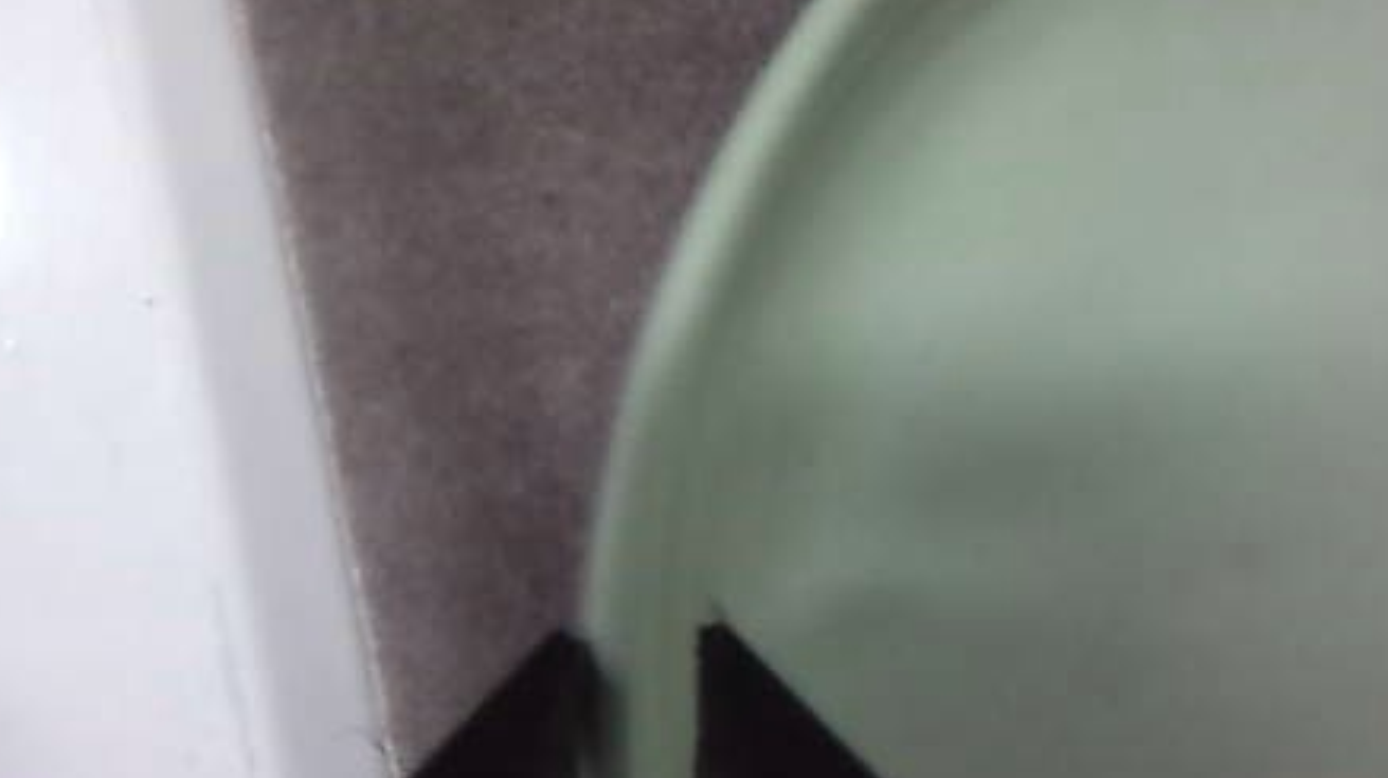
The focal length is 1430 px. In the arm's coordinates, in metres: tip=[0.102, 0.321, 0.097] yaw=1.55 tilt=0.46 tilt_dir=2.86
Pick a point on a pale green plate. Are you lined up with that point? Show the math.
Pale green plate: pixel (1129, 395)
Where the gripper would land: (646, 679)
Gap right in the picture ≈ 0.055 m
Gap up in the picture ≈ 0.026 m
Picture right, in the arm's axes = (cos(yaw), sin(yaw)) = (cos(1.55), sin(1.55)) = (0.021, 1.000)
Picture up, in the arm's axes = (-sin(yaw), cos(yaw)) = (-1.000, 0.021)
Move = gap right · picture right + gap up · picture up = 0.055 · (0.021, 1.000) + 0.026 · (-1.000, 0.021) = (-0.025, 0.056) m
Goal = tip + move = (0.102, 0.321) + (-0.025, 0.056) = (0.077, 0.377) m
Distance to move = √((-0.025)² + 0.056²) = 0.061 m
Lined up (within 0.02 m)? 0.061 ≥ 0.02, so no
